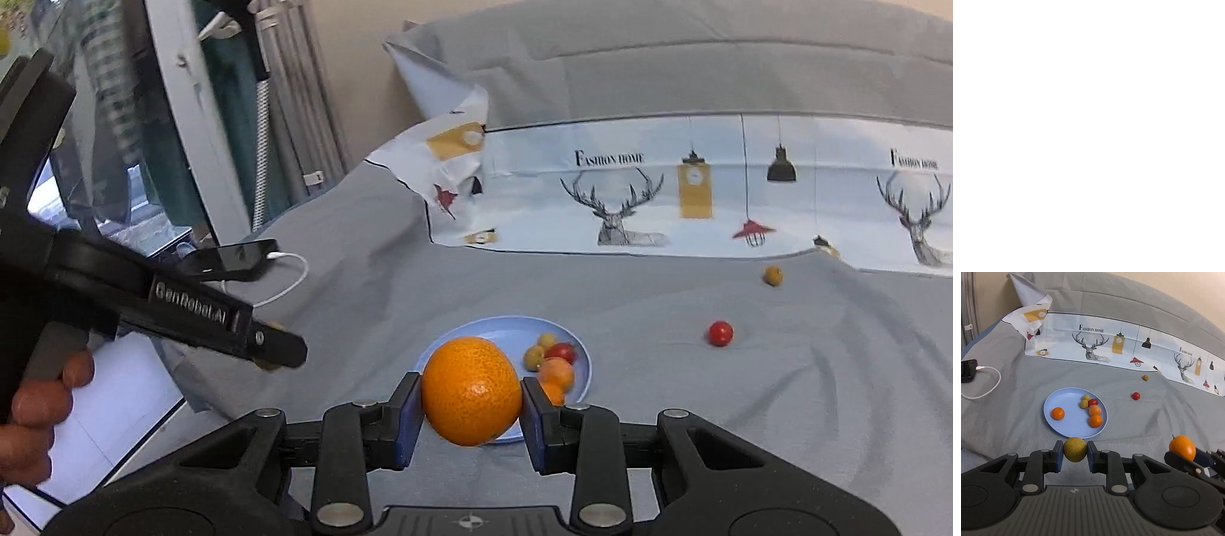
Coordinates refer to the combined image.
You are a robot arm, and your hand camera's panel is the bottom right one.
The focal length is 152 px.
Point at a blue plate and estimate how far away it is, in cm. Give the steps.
Position in the image: (1058, 398)
Edge pixels: (1043, 410), (1107, 414)
Size in pixels = √((1107 - 1043)² + (414 - 410)²) = 64 px
True size ≈ 19.6 cm
Distance = focal length · true size / size in pixels = 152 · 19.6 / 64 = 46.6 cm
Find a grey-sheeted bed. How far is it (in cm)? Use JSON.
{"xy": [1019, 386], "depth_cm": 50.2}
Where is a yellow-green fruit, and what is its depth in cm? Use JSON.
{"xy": [1075, 449], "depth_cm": 12.2}
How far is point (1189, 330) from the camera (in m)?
0.627
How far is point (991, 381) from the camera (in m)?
0.338
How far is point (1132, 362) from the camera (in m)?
0.723
